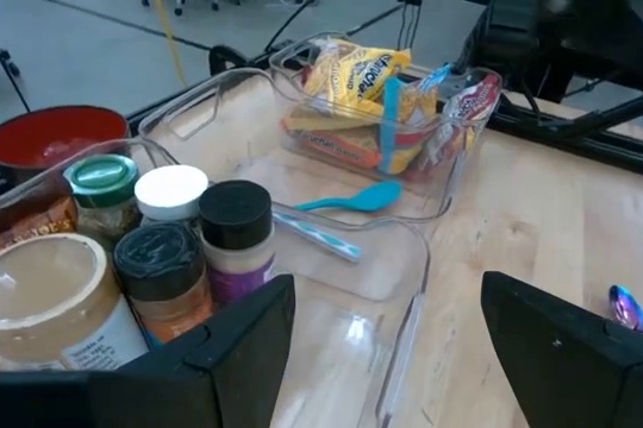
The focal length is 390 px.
Operator: Need the vertical delta between the gripper's pointing axis and the iridescent purple spoon in end-effector coordinates. I need it in centimetres. Return JSON. Positive means up.
Robot: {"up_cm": -13.7}
Operator: Could you estimate how far the bowl @ <32, 142> is from the fingertips of the gripper in centimetres? Return JSON.
Robot: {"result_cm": 42.4}
Operator: What direction, left or right, puts the gripper in line with the iridescent purple spoon? Return JSON.
Robot: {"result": "right"}
